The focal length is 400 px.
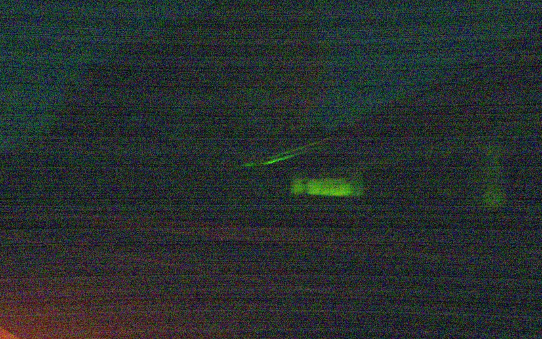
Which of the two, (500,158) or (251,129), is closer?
(500,158)

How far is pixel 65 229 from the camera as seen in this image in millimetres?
12446

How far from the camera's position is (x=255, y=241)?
317 inches

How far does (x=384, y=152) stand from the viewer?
27.8 m

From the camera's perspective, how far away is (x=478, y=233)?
5.97 m

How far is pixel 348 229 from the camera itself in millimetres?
6587

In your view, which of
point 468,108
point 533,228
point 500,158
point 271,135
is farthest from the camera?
point 271,135

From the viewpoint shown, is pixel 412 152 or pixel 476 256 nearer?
pixel 476 256

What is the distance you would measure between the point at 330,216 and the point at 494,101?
14584 mm

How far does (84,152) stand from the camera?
129 feet

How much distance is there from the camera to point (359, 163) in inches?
1276

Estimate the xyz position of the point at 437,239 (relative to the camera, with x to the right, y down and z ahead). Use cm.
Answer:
(234, 96, 571)

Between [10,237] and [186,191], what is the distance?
29118 mm

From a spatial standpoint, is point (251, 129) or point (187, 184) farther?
point (187, 184)

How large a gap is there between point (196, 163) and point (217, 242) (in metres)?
68.9

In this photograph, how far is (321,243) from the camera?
6945 millimetres

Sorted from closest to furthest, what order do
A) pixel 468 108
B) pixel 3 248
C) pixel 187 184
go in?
1. pixel 3 248
2. pixel 468 108
3. pixel 187 184

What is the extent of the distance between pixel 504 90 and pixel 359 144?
13.1 m

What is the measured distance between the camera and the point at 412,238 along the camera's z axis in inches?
234

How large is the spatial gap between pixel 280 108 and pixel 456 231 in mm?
28758

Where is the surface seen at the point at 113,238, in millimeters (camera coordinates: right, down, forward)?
(-4106, 1758, 10312)

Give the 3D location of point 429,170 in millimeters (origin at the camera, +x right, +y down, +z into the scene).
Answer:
(17897, 163, 46079)

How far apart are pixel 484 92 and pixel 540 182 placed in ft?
62.2
